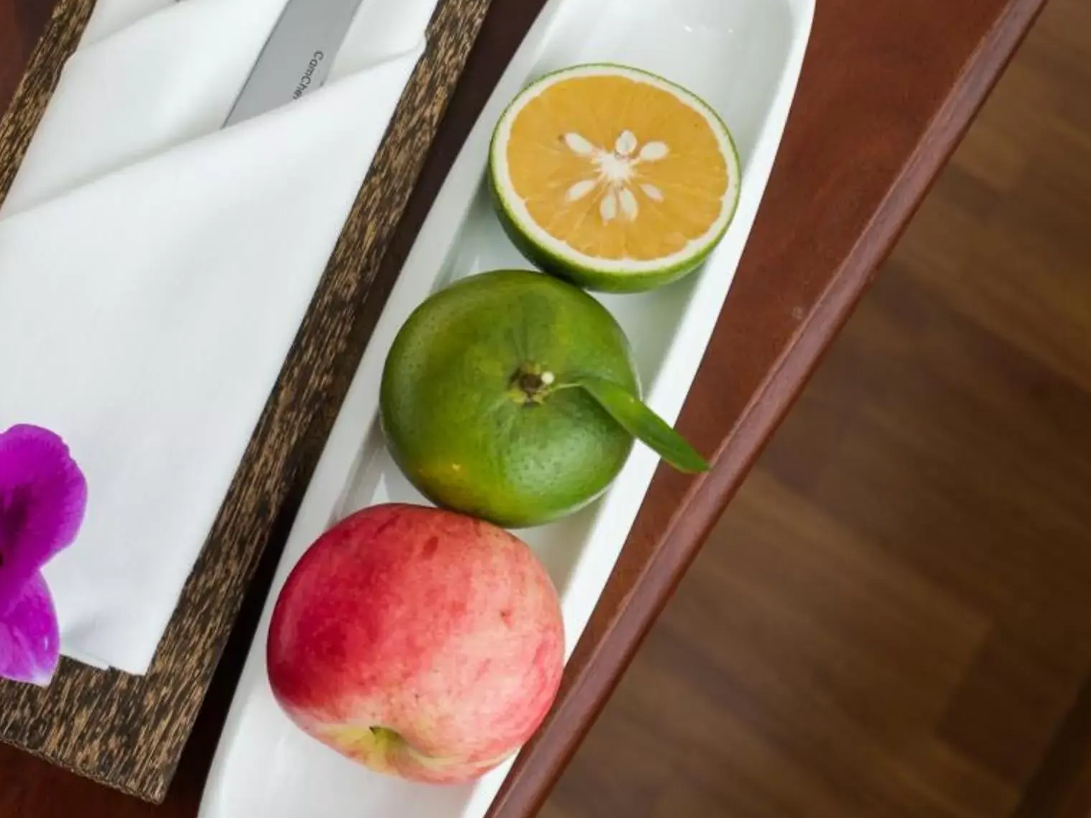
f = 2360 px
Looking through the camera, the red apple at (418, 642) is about 0.527 m away.
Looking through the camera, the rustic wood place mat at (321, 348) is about 0.591 m away.
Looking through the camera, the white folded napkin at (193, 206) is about 0.575 m away.
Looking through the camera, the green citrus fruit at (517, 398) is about 0.533 m away.
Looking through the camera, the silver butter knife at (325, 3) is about 0.595 m away.
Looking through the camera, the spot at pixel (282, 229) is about 0.578 m away.
